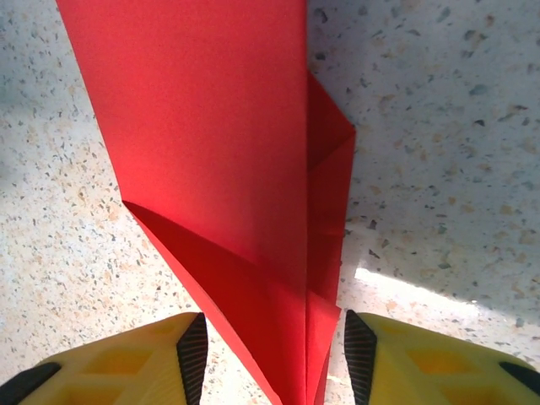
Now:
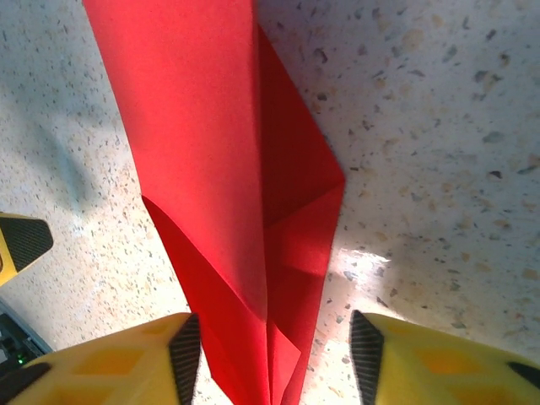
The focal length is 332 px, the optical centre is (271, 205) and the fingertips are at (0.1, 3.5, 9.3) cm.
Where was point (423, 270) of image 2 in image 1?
[414, 218]
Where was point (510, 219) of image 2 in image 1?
[491, 163]
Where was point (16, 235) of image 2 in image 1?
out of view
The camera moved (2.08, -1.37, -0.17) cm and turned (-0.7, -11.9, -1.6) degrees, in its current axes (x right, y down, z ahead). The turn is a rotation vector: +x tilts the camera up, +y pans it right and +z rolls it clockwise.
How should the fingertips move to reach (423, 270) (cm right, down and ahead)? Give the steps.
Same point in image 1: (414, 218)
Lens distortion: small
Without the rotation = (414, 218) rotated by (0.7, 11.9, 1.6) degrees = (505, 221)
Parallax in x = 505 - 423 = 82 px
Pixels from centre = 505 - 271 = 234 px
Depth = (focal length · move right - pixels from centre · move ahead) / parallax = (332 · 2.08 - 234 · (-0.17)) / 82 = (690.56 - (-39.78)) / 82 = 730.34 / 82 = 8.9 cm
Right of the camera = (x - centre x) · depth / focal length = (423 - 271) · 8.9 / 332 = 4.1 cm
Down from the camera = (y - centre y) · depth / focal length = (270 - 205) · 8.9 / 332 = 1.7 cm
From the fingertips = (right, down, depth) - fingertips = (4.1, 1.7, 8.9) - (0.1, 3.5, 9.3) = (4.0, -1.8, -0.4) cm
If I closed now, would that point be between the fingertips? maybe
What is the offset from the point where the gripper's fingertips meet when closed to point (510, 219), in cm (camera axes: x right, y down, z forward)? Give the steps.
Same point in image 1: (491, 163)
Lens distortion: small
Without the rotation = (491, 163) rotated by (0.7, 11.9, 1.6) degrees = (610, 159)
Parallax in x = 610 - 510 = 100 px
Pixels from centre = 610 - 271 = 339 px
Depth = (focal length · move right - pixels from centre · move ahead) / parallax = (332 · 2.08 - 339 · (-0.17)) / 100 = (690.56 - (-57.63)) / 100 = 748.19 / 100 = 7.5 cm
Right of the camera = (x - centre x) · depth / focal length = (510 - 271) · 7.5 / 332 = 5.4 cm
Down from the camera = (y - centre y) · depth / focal length = (219 - 205) · 7.5 / 332 = 0.3 cm
From the fingertips = (right, down, depth) - fingertips = (5.4, 0.3, 7.5) - (0.1, 3.5, 9.3) = (5.3, -3.2, -1.8) cm
If I closed now, would that point be between the fingertips? no
